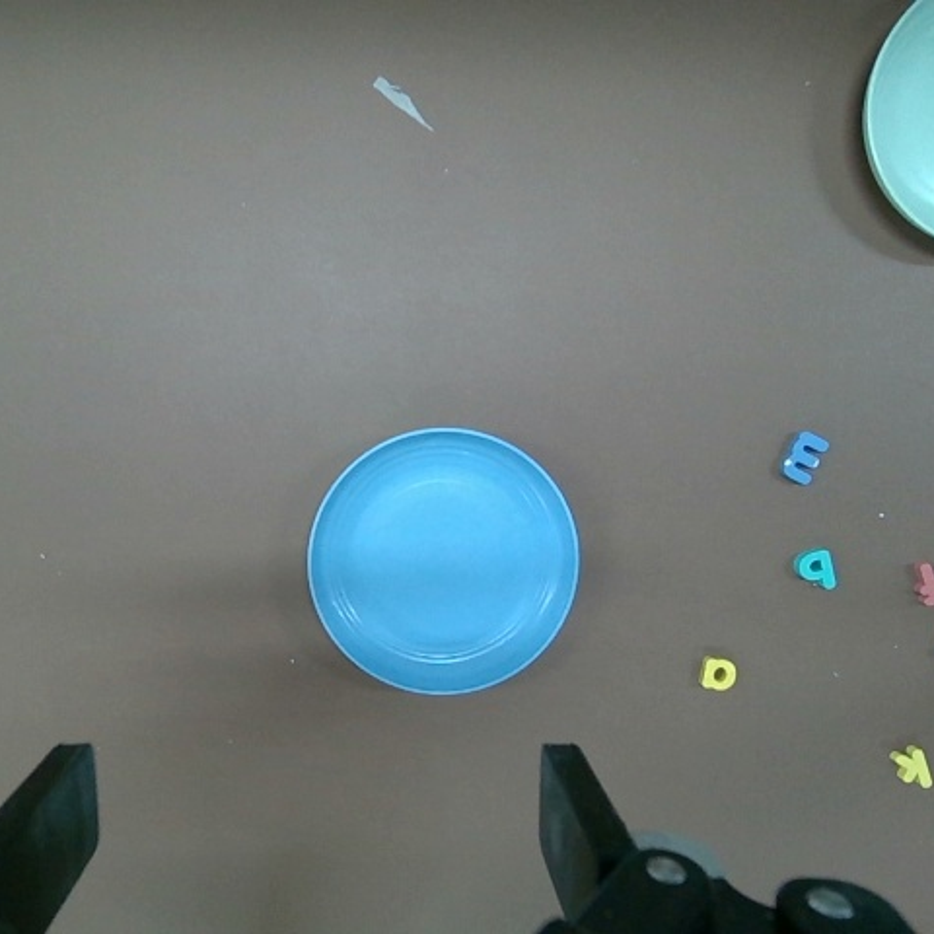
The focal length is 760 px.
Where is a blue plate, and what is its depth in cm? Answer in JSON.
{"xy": [442, 559], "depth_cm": 56.6}
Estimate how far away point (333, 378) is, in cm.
55.9
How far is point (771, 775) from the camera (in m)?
0.59
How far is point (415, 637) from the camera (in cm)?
56.9
